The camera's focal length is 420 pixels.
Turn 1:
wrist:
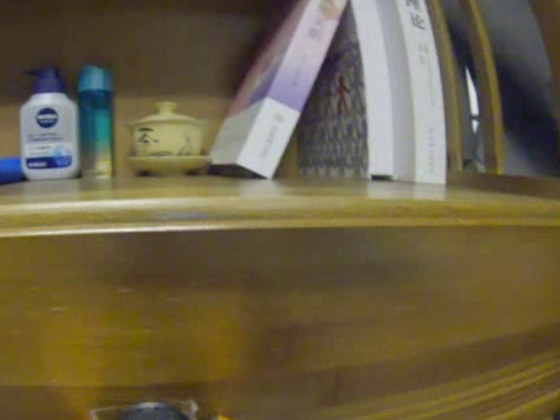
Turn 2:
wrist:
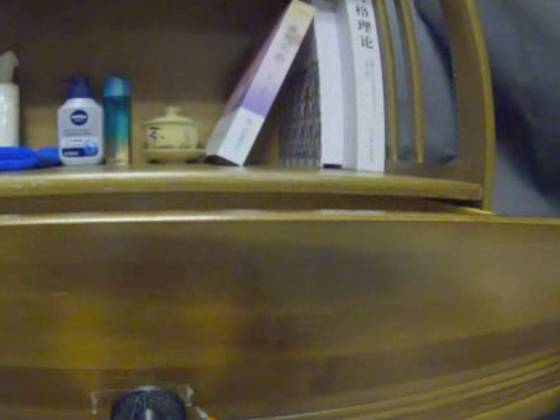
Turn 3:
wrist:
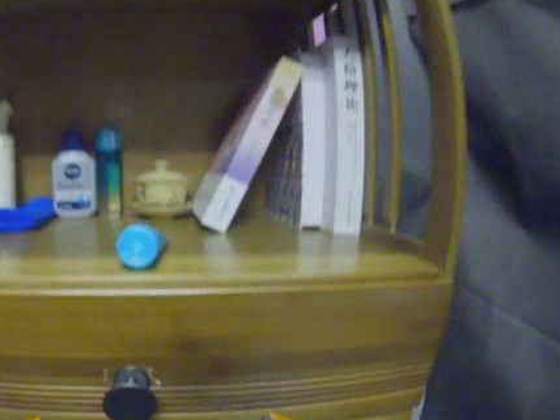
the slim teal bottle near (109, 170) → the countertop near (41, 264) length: 296 millimetres
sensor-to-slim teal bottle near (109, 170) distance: 559 millimetres
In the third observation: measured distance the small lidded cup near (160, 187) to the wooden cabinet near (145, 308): 289 millimetres
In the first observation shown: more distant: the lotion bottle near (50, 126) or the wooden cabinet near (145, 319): the lotion bottle
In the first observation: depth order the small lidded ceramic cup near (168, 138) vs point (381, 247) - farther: the small lidded ceramic cup near (168, 138)
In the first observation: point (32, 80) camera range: 397 millimetres
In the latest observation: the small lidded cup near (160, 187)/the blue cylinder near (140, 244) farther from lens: the small lidded cup
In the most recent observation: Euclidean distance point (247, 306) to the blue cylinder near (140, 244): 95 millimetres
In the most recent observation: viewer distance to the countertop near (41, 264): 291 millimetres
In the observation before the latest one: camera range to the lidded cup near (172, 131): 501 millimetres
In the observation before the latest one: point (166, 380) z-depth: 132 millimetres
